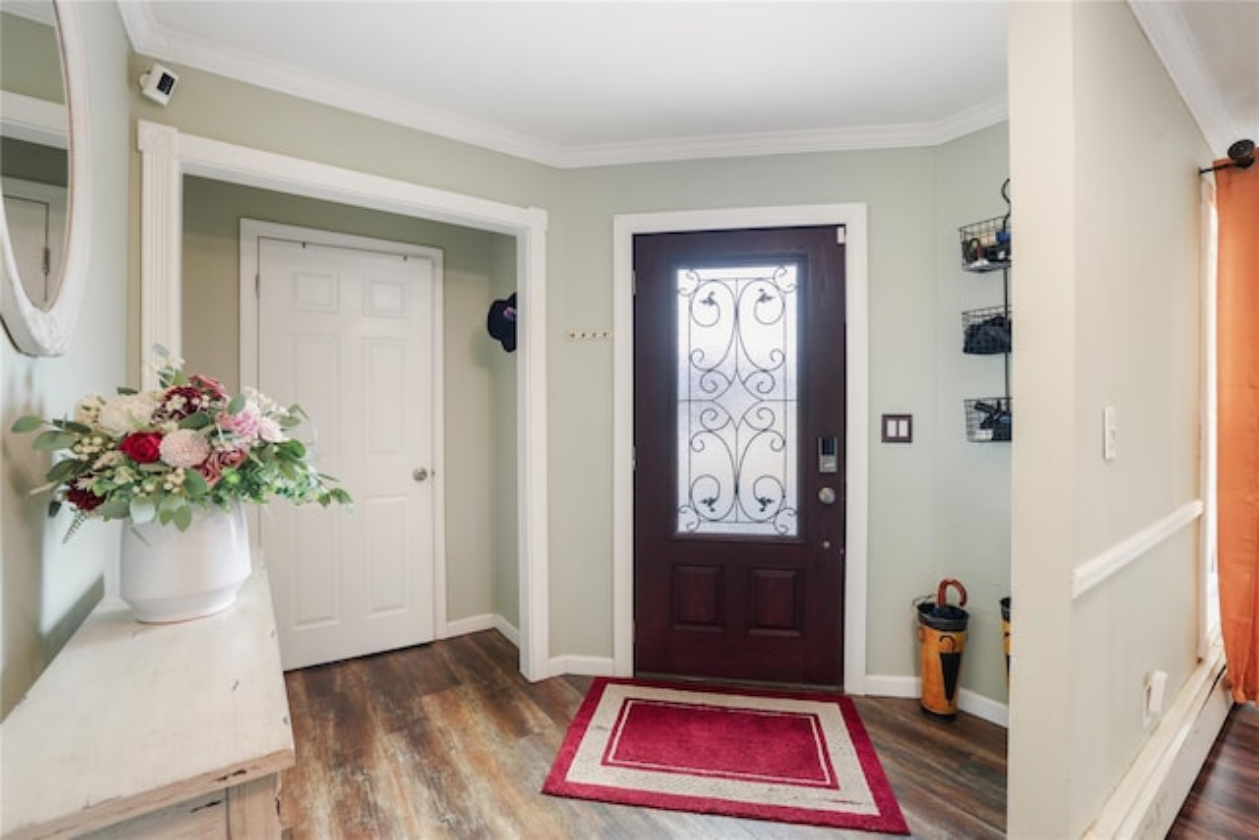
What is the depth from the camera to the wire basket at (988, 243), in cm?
221.9
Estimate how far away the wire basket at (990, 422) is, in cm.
221.9
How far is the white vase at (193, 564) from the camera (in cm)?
110.5
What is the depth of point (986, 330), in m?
2.21
